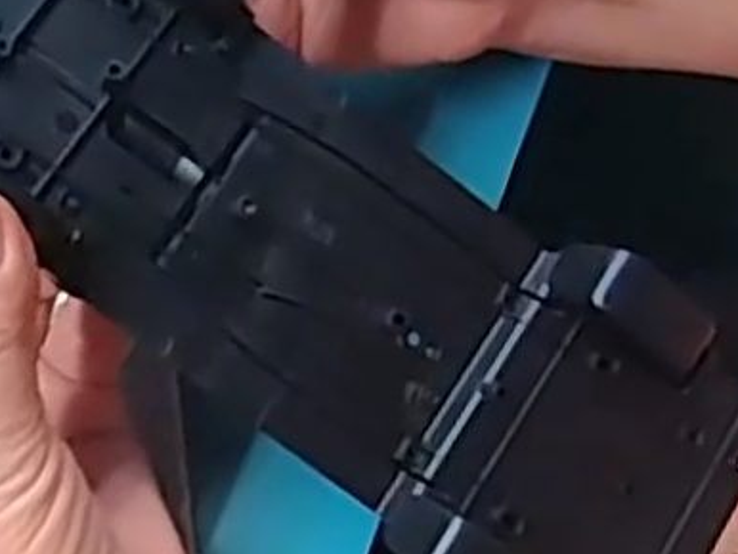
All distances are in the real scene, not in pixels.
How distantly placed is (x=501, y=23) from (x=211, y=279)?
11.3 centimetres

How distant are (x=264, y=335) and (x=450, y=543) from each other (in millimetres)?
56

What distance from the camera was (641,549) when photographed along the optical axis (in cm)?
29.6

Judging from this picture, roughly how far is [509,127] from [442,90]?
21 mm

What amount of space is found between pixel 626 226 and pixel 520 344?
2.689 ft

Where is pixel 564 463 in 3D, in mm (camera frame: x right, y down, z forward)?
(41, 39, 291)

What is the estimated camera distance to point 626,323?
0.287m

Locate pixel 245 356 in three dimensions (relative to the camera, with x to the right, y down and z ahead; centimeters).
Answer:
(-2.5, 1.6, 27.5)

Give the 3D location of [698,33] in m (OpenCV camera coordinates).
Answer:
(0.087, -0.065, 0.362)

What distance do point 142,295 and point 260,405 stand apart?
34 millimetres

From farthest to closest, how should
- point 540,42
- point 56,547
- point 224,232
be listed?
point 540,42 > point 224,232 > point 56,547

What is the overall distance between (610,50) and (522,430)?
12.2 centimetres

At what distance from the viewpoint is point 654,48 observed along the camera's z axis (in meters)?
0.364

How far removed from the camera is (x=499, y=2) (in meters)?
0.330

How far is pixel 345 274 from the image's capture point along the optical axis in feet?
0.929

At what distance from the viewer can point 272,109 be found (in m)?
0.280

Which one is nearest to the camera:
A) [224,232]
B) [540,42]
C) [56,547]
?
[56,547]

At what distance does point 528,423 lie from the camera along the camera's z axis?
290 mm

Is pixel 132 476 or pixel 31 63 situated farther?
pixel 132 476

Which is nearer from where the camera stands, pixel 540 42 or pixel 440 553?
pixel 440 553

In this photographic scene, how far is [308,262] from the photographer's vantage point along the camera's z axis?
0.921ft

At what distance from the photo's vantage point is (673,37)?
14.23 inches

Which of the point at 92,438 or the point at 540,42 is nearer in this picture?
the point at 92,438
